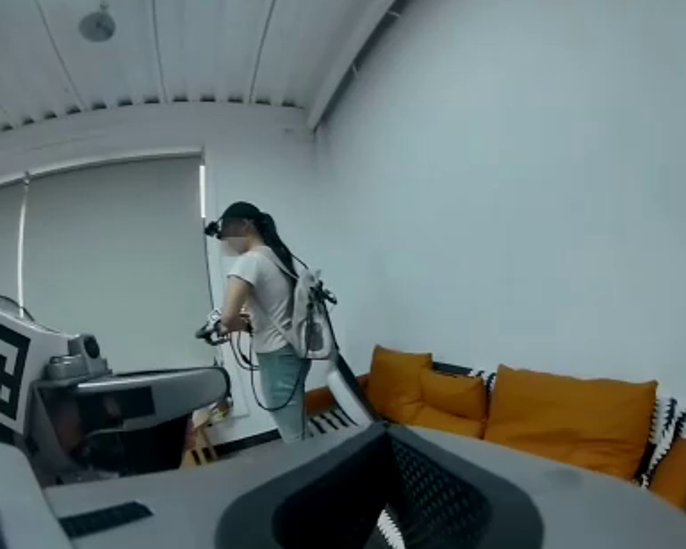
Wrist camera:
Estimate, in the real 3D scene, the distance from the spot at pixel 398,196 to the spot at pixel 569,186.

97 cm.

Distance of the spot at pixel 423,225 from the lens?

135 cm.

Identify whichever of the spot at pixel 278,73 and the spot at pixel 398,196 lies farther from the camera.

The spot at pixel 278,73.

closer one? the spot at pixel 448,131 / the spot at pixel 569,186

The spot at pixel 569,186.

distance from camera to the spot at pixel 546,129?

71 cm.

Given 300 cm, is the spot at pixel 212,145 nearer the camera than that? True or false?

True.

How far is the spot at pixel 423,225 to the spot at pixel 212,145?

208 cm.

